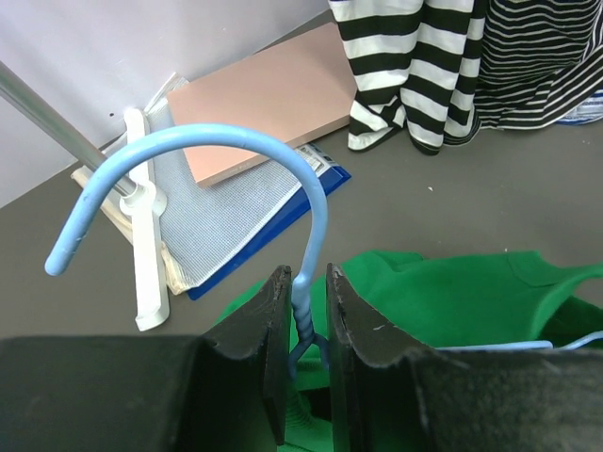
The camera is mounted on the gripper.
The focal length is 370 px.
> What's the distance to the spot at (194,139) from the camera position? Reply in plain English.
About 0.086 m.
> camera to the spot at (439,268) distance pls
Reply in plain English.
Maybe 0.344 m.
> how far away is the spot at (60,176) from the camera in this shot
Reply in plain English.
That's 0.597 m.
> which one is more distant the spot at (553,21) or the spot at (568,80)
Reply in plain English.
I'd go with the spot at (568,80).
